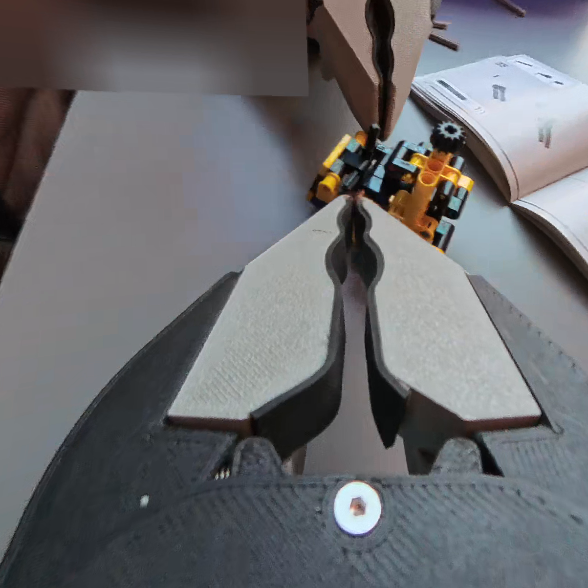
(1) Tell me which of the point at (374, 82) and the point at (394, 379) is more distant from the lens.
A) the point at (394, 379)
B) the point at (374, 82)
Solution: B)
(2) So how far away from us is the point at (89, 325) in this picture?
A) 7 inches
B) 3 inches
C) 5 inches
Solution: A)
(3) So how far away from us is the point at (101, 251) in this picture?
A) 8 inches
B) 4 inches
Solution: A)
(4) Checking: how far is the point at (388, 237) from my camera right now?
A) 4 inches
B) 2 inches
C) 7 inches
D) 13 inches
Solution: A)
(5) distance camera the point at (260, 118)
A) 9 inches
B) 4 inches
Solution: A)
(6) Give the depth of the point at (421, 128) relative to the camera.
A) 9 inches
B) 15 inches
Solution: A)
